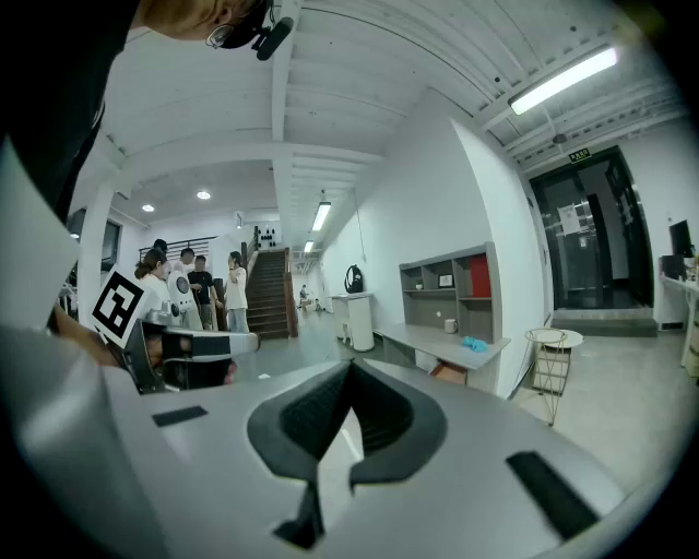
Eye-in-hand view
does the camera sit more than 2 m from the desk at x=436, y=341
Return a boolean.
false
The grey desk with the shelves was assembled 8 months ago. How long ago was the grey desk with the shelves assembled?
It was assembled 8 months ago.
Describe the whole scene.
This is a wide fisheye view of a bright indoor space with white walls and a white ceiling, with a gripper's dark jaws in the foreground. A person leans in at the upper left, and a group of people stands near a staircase in the background. On the right are a grey desk with shelves, a small round table and a dark glass doorway.
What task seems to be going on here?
Someone handling hand-held grippers
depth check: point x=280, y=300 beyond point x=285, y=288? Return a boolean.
true
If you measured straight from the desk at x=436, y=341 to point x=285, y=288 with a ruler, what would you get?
2.88 m
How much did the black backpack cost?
Can't tell from the photo.
